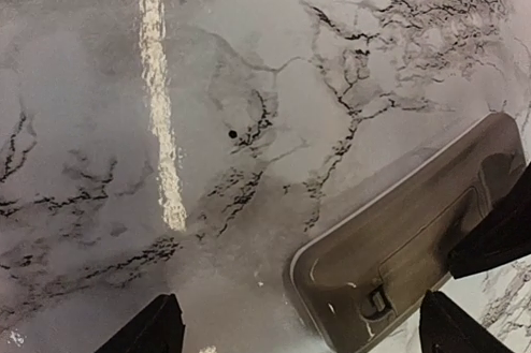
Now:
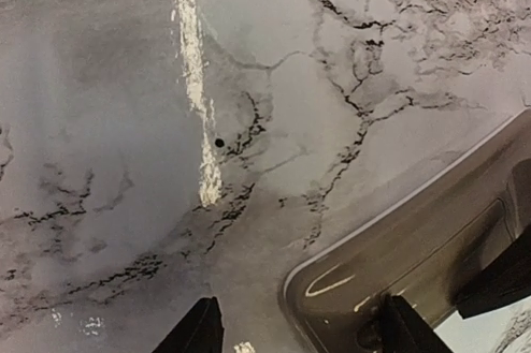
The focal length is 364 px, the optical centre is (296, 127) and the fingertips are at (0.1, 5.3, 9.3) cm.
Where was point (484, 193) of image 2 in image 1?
[458, 180]
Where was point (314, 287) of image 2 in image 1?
[318, 264]
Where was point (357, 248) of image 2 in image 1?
[352, 230]
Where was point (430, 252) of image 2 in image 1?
[416, 232]
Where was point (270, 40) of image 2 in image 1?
[275, 46]
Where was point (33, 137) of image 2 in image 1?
[58, 125]
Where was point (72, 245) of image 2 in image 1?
[92, 229]
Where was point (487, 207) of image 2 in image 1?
[462, 194]
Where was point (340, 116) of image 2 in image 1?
[334, 114]
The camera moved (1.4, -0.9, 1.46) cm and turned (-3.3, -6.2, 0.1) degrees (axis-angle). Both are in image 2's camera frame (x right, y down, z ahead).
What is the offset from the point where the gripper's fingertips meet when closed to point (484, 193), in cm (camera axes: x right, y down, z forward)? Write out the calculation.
Same point in image 1: (458, 180)
Lens distortion: too large to triangulate
Depth by eye ≈ 11.0 cm
Right of the camera ≈ 6.3 cm
Down from the camera ≈ 2.2 cm
From the fingertips = (right, down, depth) - fingertips = (6.3, 2.2, 11.0) - (0.1, 5.3, 9.3) = (6.2, -3.1, 1.7) cm
Is that point where the fingertips would close? no
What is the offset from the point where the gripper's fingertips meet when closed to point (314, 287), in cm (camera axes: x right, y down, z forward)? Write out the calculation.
Same point in image 1: (318, 264)
Lens distortion: too large to triangulate
Depth by eye ≈ 9.4 cm
Right of the camera ≈ 0.5 cm
Down from the camera ≈ 4.4 cm
From the fingertips = (right, down, depth) - fingertips = (0.5, 4.4, 9.4) - (0.1, 5.3, 9.3) = (0.4, -0.9, 0.1) cm
Is that point where the fingertips would close? yes
